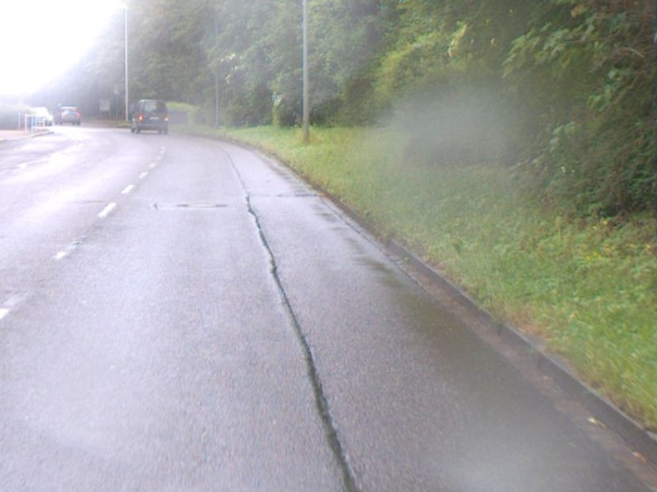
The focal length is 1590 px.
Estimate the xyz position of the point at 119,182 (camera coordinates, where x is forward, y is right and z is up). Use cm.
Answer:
(2935, -388, 113)

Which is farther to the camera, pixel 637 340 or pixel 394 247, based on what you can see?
pixel 394 247

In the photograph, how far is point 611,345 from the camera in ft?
29.1

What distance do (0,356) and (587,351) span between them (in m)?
3.36

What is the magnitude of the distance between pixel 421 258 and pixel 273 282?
2.34m

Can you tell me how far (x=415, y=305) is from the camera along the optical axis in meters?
12.1

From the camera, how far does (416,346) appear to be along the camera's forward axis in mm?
10188

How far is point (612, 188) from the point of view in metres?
16.4

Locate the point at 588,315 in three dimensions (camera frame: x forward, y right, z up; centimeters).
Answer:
(990, 159, -40)

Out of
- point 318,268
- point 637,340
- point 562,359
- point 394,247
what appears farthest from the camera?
point 394,247

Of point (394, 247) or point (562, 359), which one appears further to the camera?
point (394, 247)

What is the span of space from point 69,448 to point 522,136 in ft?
49.7

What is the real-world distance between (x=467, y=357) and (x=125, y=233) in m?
9.30

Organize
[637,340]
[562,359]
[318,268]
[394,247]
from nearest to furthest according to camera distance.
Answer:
1. [637,340]
2. [562,359]
3. [318,268]
4. [394,247]

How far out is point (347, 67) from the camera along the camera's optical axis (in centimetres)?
5908

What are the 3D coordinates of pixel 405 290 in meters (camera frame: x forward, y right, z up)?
(13.35, 0.64, -0.35)

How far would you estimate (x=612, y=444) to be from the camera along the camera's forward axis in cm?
744

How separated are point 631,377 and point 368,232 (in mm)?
10804

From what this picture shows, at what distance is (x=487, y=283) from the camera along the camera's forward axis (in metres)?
12.0

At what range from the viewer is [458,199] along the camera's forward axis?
18.2 metres

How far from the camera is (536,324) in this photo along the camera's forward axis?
1058cm

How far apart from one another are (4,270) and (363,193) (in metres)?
8.54
